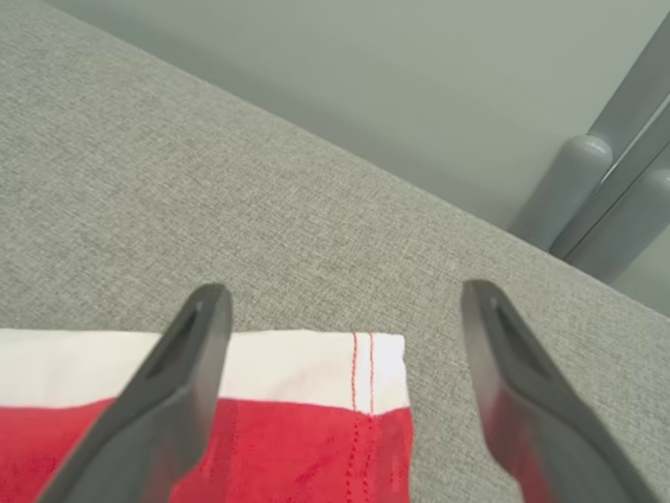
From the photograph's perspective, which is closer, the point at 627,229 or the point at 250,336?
the point at 250,336

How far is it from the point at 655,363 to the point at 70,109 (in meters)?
0.249

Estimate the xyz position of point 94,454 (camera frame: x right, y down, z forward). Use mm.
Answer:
(-29, 25, 71)

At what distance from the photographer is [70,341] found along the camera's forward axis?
0.170 metres

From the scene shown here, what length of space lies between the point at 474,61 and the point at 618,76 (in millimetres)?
107

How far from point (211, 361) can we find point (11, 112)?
188mm

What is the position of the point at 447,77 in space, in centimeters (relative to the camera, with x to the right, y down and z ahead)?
(9.5, -14.7, 49.6)

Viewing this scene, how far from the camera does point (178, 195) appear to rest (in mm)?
218

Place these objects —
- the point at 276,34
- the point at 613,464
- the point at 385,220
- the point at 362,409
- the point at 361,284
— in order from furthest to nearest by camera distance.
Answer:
the point at 276,34 > the point at 385,220 > the point at 361,284 > the point at 362,409 > the point at 613,464

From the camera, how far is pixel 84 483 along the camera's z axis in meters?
0.067

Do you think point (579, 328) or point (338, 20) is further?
point (338, 20)

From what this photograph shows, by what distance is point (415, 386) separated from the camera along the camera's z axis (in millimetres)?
188

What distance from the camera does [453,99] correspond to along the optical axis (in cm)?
50.8

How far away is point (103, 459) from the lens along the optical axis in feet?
0.232

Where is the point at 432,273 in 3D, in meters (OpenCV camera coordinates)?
(0.037, 0.008, 0.222)

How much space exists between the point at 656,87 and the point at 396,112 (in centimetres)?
21.4

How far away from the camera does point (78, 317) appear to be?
0.589 feet

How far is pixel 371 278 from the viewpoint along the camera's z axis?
21.3 centimetres

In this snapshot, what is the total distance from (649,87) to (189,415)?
444 millimetres

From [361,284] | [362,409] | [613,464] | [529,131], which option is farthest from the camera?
[529,131]

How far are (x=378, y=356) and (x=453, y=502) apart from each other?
0.153 ft

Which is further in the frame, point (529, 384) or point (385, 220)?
point (385, 220)

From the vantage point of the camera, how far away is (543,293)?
0.757 feet
